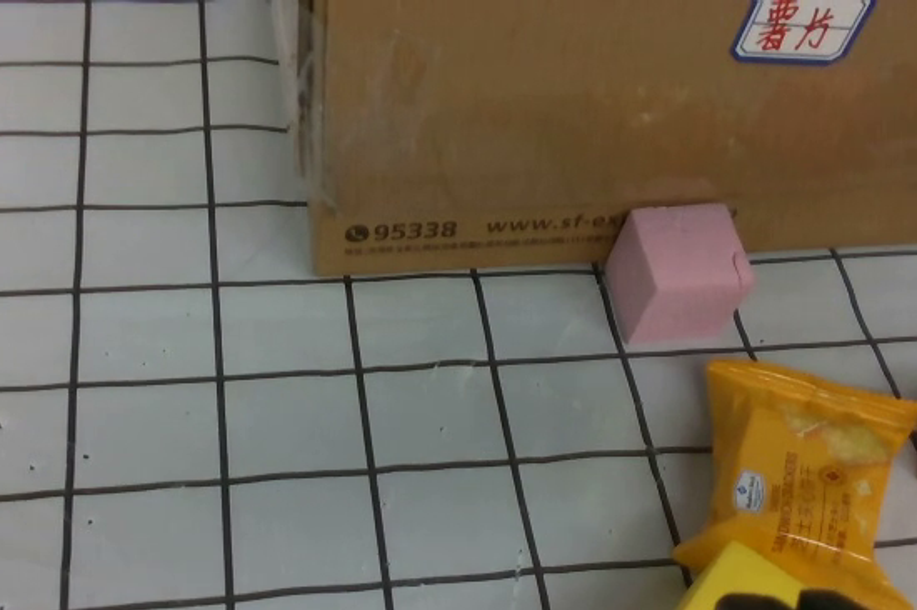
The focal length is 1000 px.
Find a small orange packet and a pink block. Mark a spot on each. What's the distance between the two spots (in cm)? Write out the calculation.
Small orange packet: pixel (806, 449), depth: about 33.5 cm
Pink block: pixel (679, 274), depth: about 36.1 cm
Difference in the image plane: about 7.1 cm
Depth difference = 36.1 - 33.5 = 2.6 cm
Total distance = sqrt(difference in the image plane^2 + depth difference^2) = sqrt(7.1^2 + 2.6^2) = 7.6 cm
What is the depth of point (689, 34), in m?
0.301
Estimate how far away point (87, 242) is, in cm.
39.2
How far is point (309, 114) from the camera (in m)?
0.318
